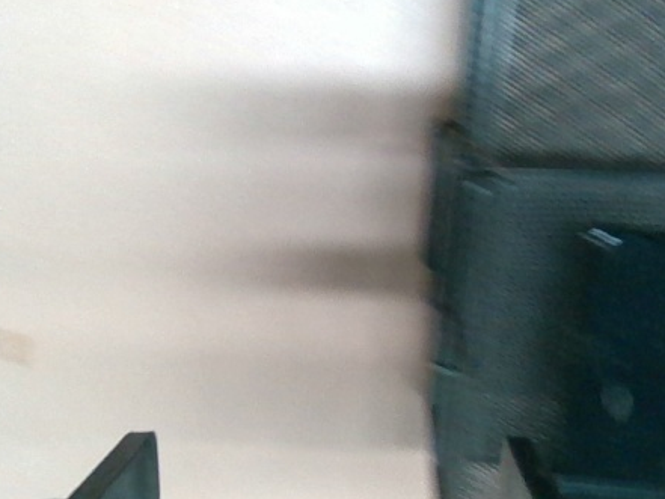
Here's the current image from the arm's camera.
Camera-to-point at (656, 355) range? Round it.
=> 0.24 meters.
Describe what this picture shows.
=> A blurry close view shows a pale surface on the left, a dark teal, mesh-textured object on the right, and two gripper tips at the bottom edge.
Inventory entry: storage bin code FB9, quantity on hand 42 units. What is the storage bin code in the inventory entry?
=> The storage bin code is FB9.
Kindly provide the distance between the point at (640, 38) and the point at (656, 355). Round it.
=> 0.19 meters.
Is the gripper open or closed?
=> It is open.
